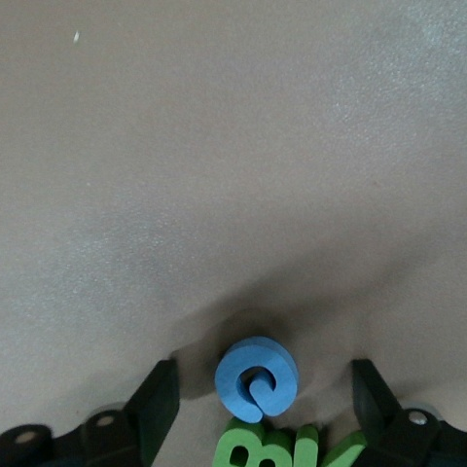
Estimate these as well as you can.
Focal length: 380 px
Operator: How far from the tips of my gripper is the round blue letter at pixel (257,377) in cm?
Robot: 1.6 cm.
